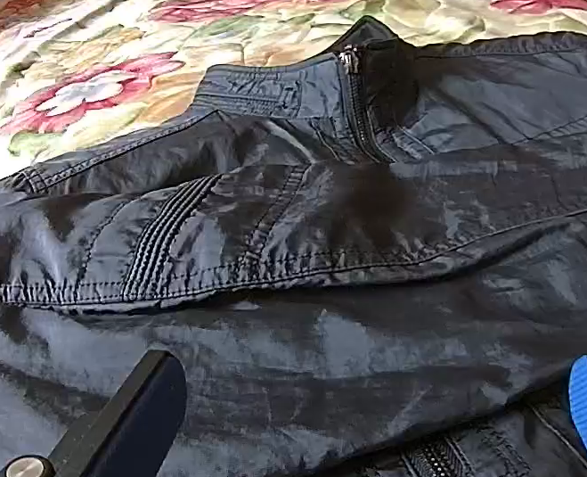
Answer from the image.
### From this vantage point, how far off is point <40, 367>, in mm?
196 millimetres

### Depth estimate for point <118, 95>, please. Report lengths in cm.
49.9 centimetres

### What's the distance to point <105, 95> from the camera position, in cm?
50.6 centimetres

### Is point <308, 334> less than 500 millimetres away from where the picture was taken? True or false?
true

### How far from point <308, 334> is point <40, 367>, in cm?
10.7 centimetres

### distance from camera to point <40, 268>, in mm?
237 millimetres

